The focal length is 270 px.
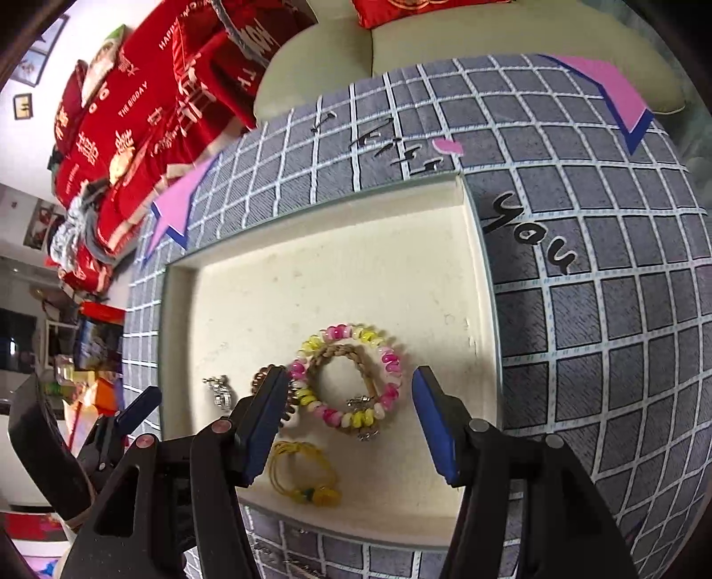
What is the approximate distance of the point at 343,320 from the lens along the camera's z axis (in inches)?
7.25

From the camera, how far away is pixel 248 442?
0.072 meters

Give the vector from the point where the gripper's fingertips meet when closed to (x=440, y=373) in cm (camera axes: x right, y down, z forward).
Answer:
(5.3, 0.4, 2.3)

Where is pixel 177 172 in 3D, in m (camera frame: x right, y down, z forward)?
(-0.619, -0.476, 0.762)

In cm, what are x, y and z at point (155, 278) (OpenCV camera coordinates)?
(-28.3, -3.9, 32.8)

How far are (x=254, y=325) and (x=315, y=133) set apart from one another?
194 millimetres

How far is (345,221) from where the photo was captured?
189mm

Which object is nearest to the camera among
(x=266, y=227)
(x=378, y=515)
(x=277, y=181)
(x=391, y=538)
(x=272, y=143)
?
(x=391, y=538)

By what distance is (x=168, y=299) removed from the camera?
25.1 cm

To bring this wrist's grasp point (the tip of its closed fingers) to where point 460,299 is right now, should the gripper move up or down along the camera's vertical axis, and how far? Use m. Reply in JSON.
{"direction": "up", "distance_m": 0.040}

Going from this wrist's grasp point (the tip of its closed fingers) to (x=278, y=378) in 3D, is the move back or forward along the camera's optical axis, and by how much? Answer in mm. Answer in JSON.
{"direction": "back", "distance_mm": 20}

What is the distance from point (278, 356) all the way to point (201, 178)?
29.7 centimetres

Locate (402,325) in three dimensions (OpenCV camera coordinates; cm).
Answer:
(3.3, 1.3, 16.7)

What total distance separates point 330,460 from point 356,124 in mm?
279

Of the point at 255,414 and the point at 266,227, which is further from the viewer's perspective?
the point at 266,227

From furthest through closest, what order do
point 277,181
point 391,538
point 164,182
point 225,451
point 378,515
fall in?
point 164,182, point 277,181, point 378,515, point 391,538, point 225,451

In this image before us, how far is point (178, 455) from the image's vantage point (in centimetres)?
6.5

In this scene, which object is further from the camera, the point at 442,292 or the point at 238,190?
the point at 238,190

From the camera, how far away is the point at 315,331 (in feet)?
0.628

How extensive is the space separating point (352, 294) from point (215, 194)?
0.780 feet

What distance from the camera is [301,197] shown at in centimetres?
22.4

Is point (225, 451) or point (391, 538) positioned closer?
point (225, 451)

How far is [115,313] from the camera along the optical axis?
57.8cm

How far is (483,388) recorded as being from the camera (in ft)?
0.459

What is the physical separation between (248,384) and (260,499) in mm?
96

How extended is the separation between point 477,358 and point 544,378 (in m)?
0.045

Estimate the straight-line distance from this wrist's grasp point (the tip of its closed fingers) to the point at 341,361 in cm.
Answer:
5.0
